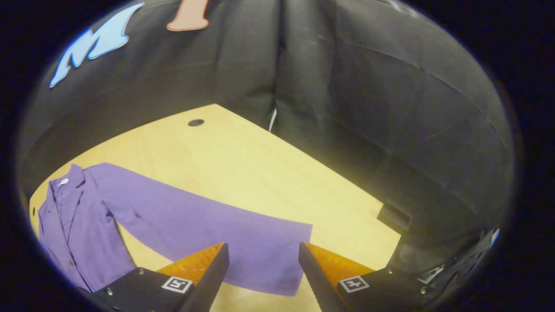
Is the separation between the spot at (325,113) and the camera under 100 cm? Answer in JSON.
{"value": true}
Could you tell me how far apart the spot at (325,113) and the spot at (144,155) really are (cm)? No need to be exact. Answer in JSON.
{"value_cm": 60}
I need to know which of the spot at (265,116) and the spot at (321,189) is farther from the camera. Answer in JSON.
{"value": "spot at (265,116)"}
